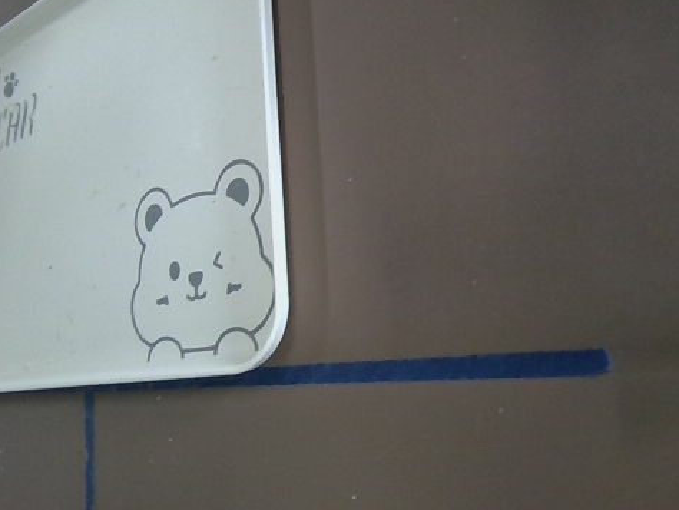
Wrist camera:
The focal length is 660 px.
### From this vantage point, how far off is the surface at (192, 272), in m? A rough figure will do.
0.37 meters.

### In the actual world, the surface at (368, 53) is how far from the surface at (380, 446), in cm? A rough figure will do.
18 centimeters.

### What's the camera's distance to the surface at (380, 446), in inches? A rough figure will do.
11 inches.

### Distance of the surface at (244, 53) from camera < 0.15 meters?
No.

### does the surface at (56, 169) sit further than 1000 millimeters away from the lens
No.

